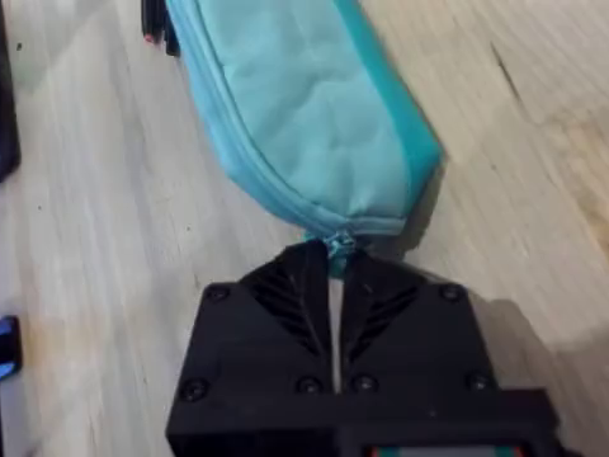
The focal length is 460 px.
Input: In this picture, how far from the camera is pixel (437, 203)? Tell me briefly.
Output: Looks like 219 mm.
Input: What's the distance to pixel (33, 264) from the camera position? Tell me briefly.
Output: Depth: 398 mm.
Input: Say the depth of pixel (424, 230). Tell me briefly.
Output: Pixel (424, 230) sits about 221 mm away.
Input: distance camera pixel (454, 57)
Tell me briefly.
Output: 222 mm, roughly.
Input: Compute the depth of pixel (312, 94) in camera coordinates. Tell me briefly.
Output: 206 mm or so.
